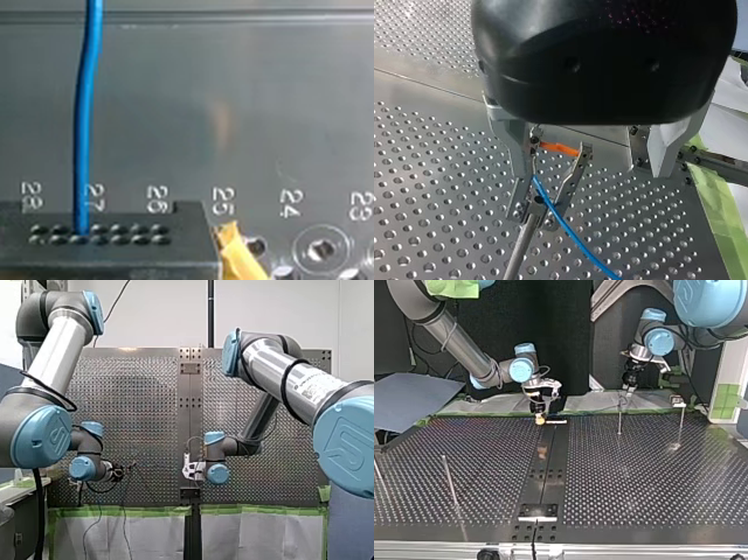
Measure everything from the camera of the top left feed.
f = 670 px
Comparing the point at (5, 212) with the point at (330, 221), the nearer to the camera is the point at (5, 212).
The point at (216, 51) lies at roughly 0.197 meters from the camera.
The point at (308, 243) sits 0.213 meters from the camera.
